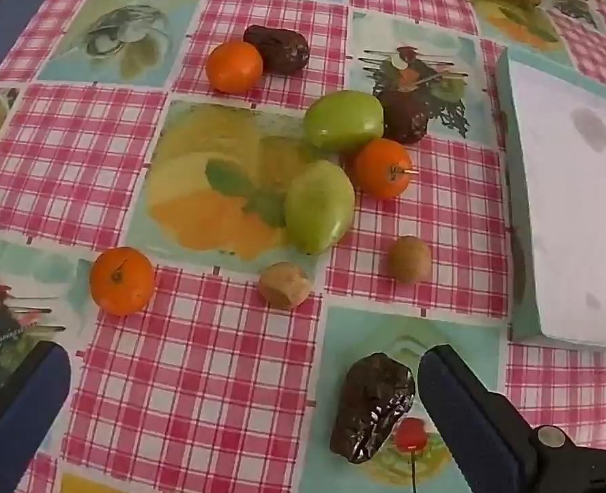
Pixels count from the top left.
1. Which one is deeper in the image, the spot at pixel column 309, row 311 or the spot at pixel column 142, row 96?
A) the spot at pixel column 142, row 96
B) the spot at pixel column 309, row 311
A
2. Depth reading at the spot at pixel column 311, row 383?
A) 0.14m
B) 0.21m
B
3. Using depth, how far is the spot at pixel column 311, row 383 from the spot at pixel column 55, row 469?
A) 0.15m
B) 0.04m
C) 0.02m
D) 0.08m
A
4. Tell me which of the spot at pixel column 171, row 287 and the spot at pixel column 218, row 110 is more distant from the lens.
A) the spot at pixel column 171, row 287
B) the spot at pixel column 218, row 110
B
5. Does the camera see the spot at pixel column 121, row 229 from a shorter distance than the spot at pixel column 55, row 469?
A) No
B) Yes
A
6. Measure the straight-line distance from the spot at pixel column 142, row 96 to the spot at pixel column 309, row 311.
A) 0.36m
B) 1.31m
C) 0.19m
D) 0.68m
C
